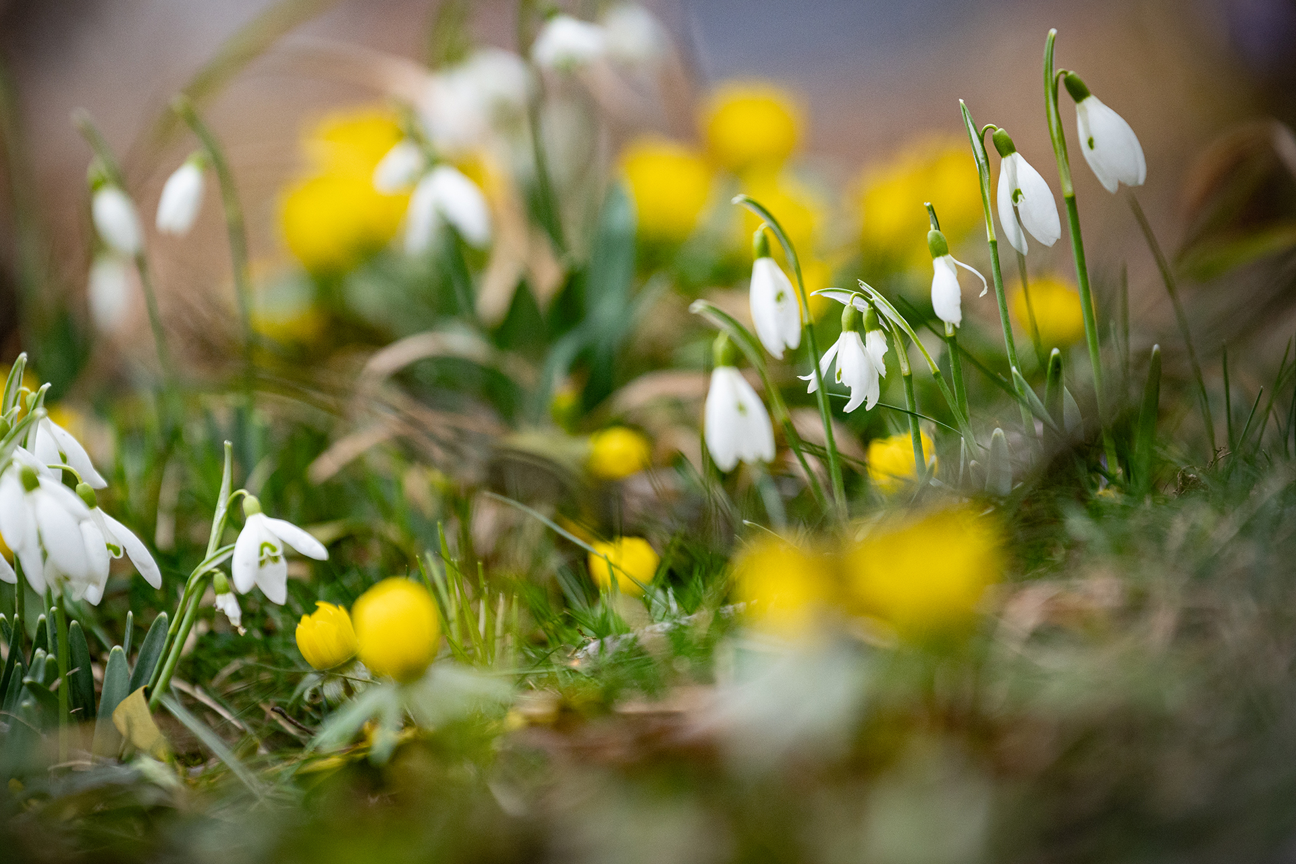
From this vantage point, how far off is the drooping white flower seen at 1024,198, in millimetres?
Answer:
218
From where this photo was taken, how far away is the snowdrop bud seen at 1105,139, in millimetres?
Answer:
222
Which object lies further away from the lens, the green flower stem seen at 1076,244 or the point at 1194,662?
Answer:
green flower stem seen at 1076,244
